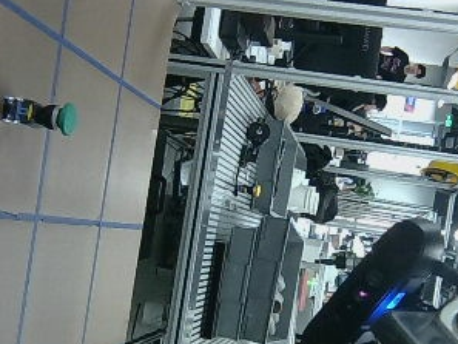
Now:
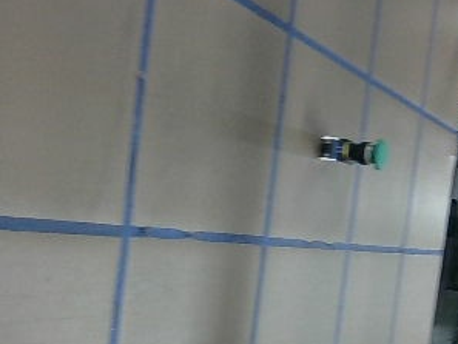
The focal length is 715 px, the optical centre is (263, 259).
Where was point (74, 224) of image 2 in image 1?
out of view
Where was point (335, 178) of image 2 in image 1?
[20, 142]
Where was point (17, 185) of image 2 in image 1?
out of view
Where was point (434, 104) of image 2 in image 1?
[134, 75]
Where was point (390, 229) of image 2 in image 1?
[86, 201]
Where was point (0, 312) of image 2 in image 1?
out of view
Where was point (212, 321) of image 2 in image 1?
out of view
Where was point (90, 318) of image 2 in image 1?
out of view
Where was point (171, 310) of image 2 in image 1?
out of view
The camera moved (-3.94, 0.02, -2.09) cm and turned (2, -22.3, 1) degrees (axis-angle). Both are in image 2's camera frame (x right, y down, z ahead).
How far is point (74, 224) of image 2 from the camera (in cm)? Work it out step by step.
Same point in image 1: out of view, so can't triangulate
Depth ~ 56.4 cm
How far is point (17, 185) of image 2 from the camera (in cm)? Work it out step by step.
Same point in image 1: out of view, so can't triangulate
Depth ~ 51.0 cm
